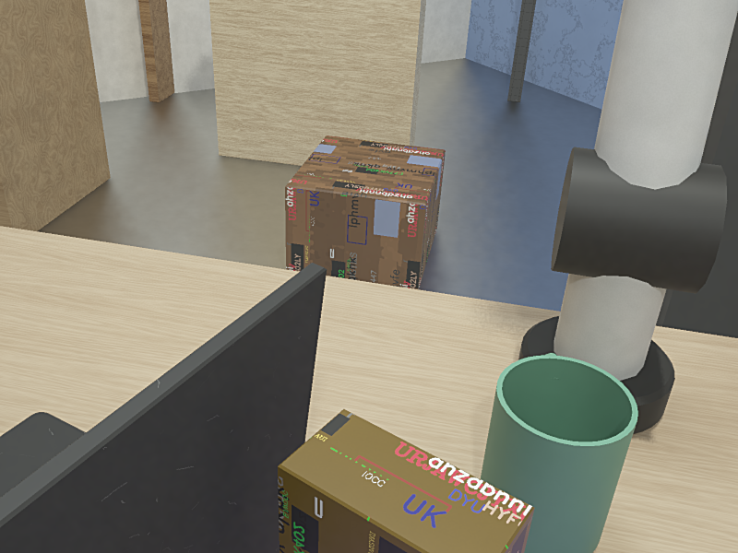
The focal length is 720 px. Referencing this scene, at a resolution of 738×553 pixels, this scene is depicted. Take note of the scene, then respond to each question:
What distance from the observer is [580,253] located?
465 mm

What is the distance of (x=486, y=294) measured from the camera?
1.95 meters

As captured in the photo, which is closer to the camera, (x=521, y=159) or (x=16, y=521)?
(x=16, y=521)

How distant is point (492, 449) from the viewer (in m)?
0.41

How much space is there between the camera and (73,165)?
226.0 centimetres

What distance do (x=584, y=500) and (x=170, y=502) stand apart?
0.23m

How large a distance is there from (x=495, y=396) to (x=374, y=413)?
0.462 feet

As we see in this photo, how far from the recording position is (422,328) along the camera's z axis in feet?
2.04

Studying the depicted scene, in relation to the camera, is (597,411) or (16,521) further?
(597,411)

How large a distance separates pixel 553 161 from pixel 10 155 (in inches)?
74.94

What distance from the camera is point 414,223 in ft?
6.03

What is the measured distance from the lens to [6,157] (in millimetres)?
1953

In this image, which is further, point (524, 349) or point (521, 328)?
point (521, 328)

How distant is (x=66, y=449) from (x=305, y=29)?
7.767 feet

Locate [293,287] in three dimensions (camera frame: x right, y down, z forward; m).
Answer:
(-0.031, 0.004, 0.298)

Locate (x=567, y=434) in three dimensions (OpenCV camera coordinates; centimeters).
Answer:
(12.6, 10.0, 45.8)

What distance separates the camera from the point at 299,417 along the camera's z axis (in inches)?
13.87
